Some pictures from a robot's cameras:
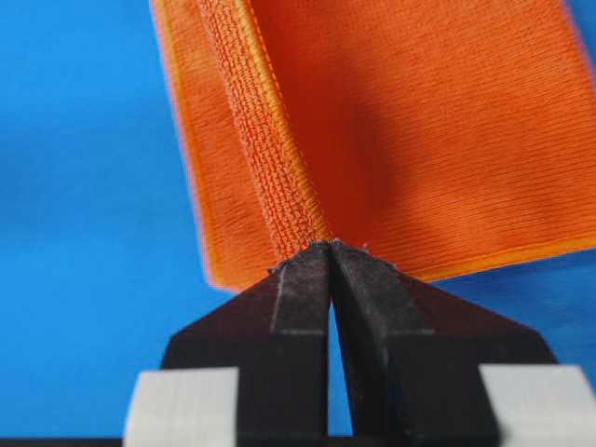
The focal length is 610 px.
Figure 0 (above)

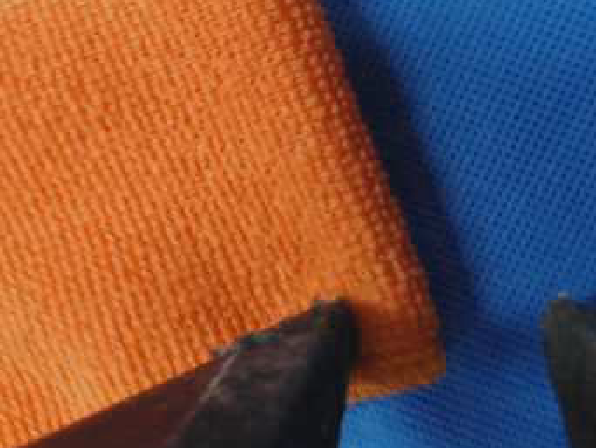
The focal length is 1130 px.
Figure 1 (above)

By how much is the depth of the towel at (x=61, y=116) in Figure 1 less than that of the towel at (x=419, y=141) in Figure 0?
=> 2.9 cm
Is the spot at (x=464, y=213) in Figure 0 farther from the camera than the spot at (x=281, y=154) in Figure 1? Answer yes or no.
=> yes
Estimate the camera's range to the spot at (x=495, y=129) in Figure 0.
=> 20.0 cm
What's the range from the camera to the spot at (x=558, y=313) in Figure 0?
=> 20.1 cm
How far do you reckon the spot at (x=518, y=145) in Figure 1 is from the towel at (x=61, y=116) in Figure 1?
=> 7.0 cm
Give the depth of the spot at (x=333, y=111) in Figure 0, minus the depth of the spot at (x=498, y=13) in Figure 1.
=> 3.9 cm
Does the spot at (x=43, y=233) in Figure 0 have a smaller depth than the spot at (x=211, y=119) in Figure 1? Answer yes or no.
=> no
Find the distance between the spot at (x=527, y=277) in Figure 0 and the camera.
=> 20.4 cm
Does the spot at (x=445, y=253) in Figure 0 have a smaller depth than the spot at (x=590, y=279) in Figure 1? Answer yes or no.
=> no
